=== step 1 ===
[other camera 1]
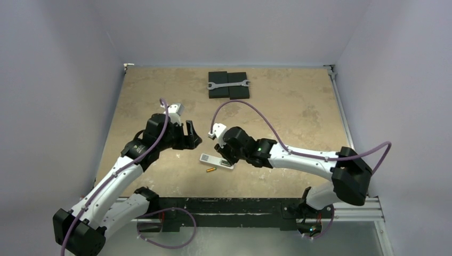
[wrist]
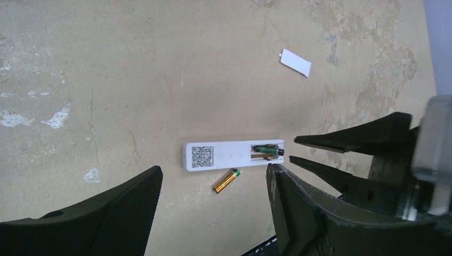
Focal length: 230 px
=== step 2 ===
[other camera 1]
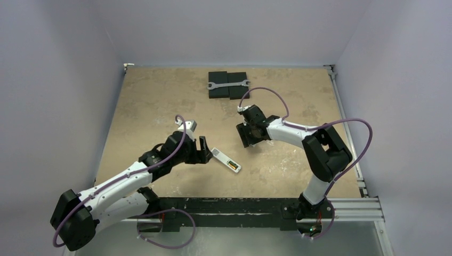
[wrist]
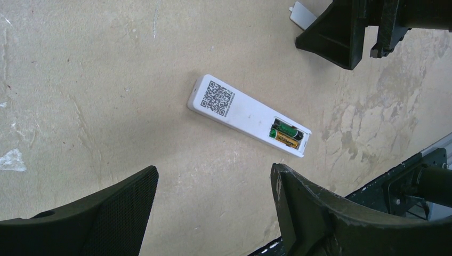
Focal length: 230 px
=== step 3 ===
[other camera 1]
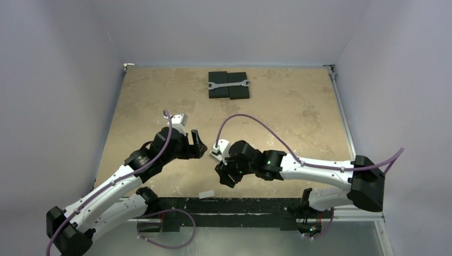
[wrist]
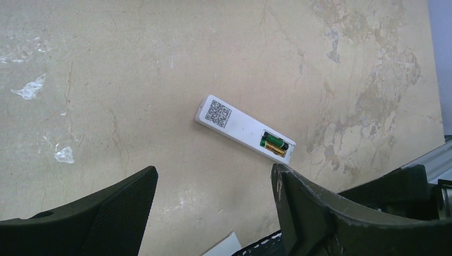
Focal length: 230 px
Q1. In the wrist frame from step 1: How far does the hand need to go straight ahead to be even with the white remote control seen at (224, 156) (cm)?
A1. 9 cm

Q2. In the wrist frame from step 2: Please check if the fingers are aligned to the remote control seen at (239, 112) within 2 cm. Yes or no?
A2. No

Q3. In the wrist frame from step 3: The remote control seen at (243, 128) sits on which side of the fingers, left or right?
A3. Right

